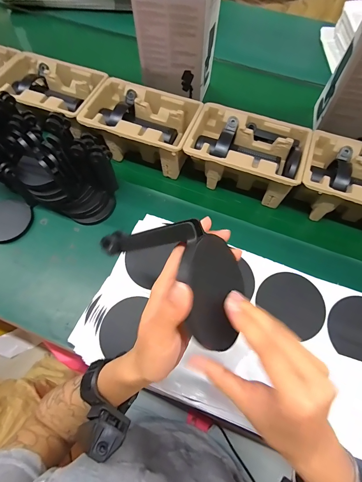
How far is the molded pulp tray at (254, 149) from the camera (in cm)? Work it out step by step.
Edges: (186, 140), (303, 172)
Physical size ~ 25.4 cm
Size in the image = sqrt((303 - 186)**2 + (172 - 140)**2) = 121 px
Focal length ~ 280 px
Depth = focal length * physical size / size in the image = 280 * 25.4 / 121 = 58.8 cm
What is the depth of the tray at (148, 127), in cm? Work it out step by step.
Edges: (77, 121), (186, 155)
Physical size ~ 25.0 cm
Size in the image = sqrt((186 - 77)**2 + (155 - 121)**2) = 114 px
Depth = focal length * physical size / size in the image = 280 * 25.0 / 114 = 61.4 cm
